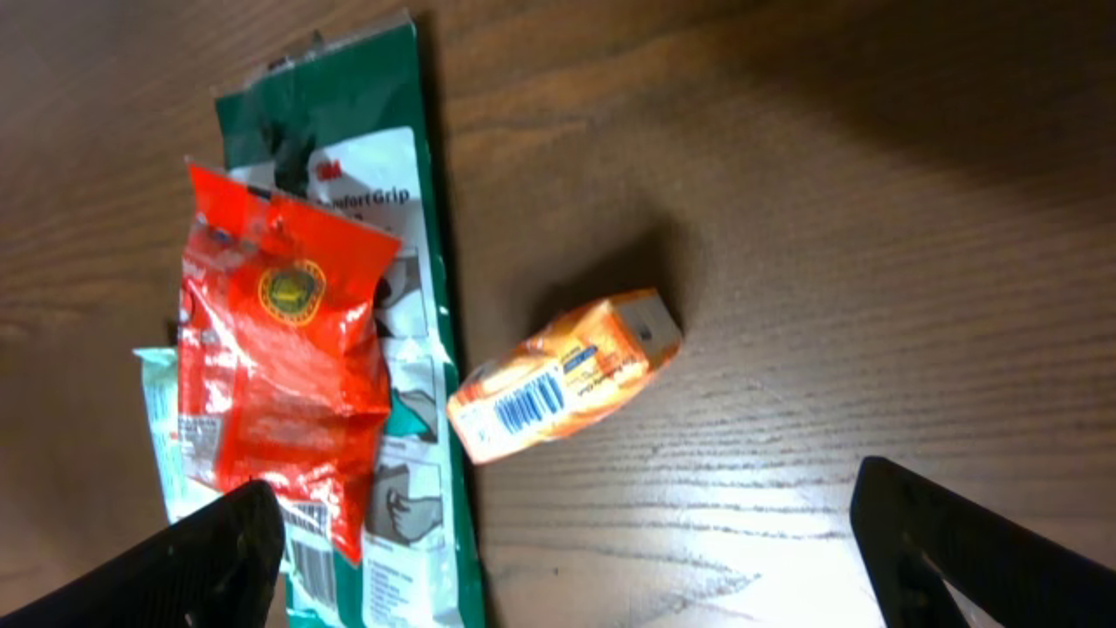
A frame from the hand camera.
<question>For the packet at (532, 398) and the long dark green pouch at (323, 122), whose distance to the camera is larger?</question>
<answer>long dark green pouch</answer>
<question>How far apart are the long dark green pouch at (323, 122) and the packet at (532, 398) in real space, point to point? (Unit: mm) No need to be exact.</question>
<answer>166</answer>
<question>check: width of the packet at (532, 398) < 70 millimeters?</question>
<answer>yes</answer>
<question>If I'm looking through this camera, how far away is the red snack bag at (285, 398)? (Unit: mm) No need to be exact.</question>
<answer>237</answer>
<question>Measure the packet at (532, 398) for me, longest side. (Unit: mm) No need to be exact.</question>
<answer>82</answer>
